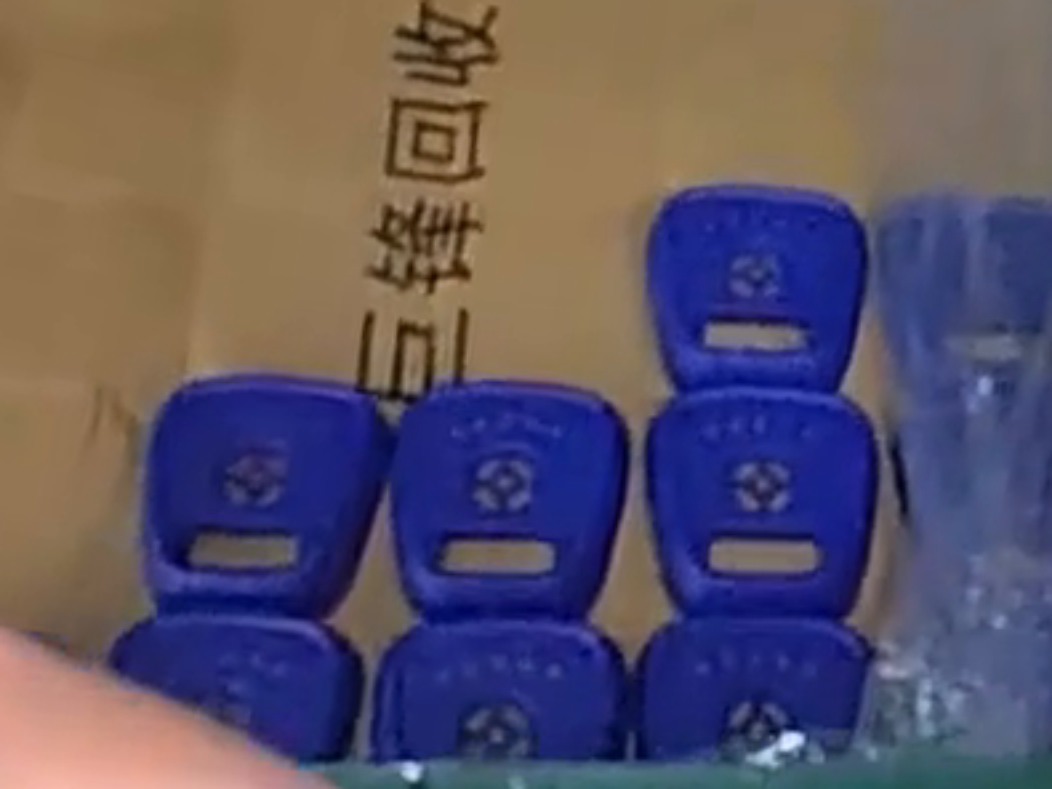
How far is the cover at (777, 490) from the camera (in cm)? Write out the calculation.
Opposite edges: (646, 501), (878, 501)
True size ≈ 16.8 cm
Apparent size = 878 - 646 = 232 px
Focal length ≈ 1970 px
Distance from the camera = focal length · true size / apparent size = 1970 · 16.8 / 232 = 142.7 cm
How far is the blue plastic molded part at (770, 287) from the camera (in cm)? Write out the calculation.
Opposite edges: (644, 287), (867, 287)
True size ≈ 17.2 cm
Apparent size = 867 - 644 = 223 px
Distance from the camera = focal length · true size / apparent size = 1970 · 17.2 / 223 = 151.9 cm
